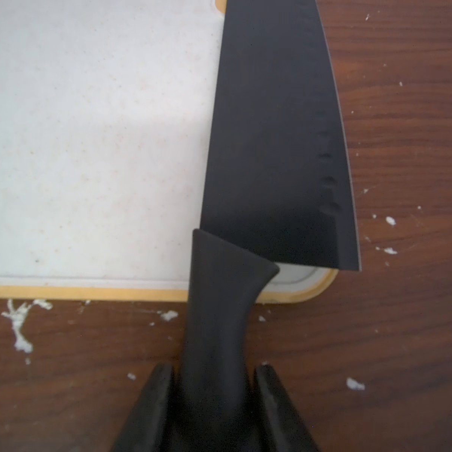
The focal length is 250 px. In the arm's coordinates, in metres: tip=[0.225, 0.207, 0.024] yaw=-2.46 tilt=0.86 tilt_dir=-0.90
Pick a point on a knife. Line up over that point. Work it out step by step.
Knife: at (274, 136)
Spot straight below the gripper: (203, 370)
Error right in the picture: about 0.035 m
Error up in the picture: about 0.095 m
Picture right, in the arm's axes = (cos(yaw), sin(yaw)) = (cos(-2.46), sin(-2.46)) = (-0.777, -0.630)
Picture up, in the arm's axes = (-sin(yaw), cos(yaw)) = (0.630, -0.777)
Move = error right * picture right + error up * picture up = 0.035 * (-0.777, -0.630) + 0.095 * (0.630, -0.777) = (0.033, -0.096) m
New position = tip + move = (0.225, 0.207) + (0.033, -0.096) = (0.258, 0.111) m
Distance to move = sqrt(0.033^2 + (-0.096)^2) = 0.102 m
Lined up before the move (within 0.02 m)? 0.102 >= 0.02, so no
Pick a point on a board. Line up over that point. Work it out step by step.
Board: at (9, 136)
Spot straight below the gripper: (203, 370)
Error right in the picture: about -0.103 m
Error up in the picture: about 0.100 m
Picture right, in the arm's axes = (cos(yaw), sin(yaw)) = (cos(-2.46), sin(-2.46)) = (-0.777, -0.630)
Picture up, in the arm's axes = (-sin(yaw), cos(yaw)) = (0.630, -0.777)
Move = error right * picture right + error up * picture up = -0.103 * (-0.777, -0.630) + 0.100 * (0.630, -0.777) = (0.143, -0.013) m
New position = tip + move = (0.225, 0.207) + (0.143, -0.013) = (0.368, 0.194) m
Distance to move = sqrt(0.143^2 + (-0.013)^2) = 0.144 m
Lined up before the move (within 0.02 m)? 0.144 >= 0.02, so no
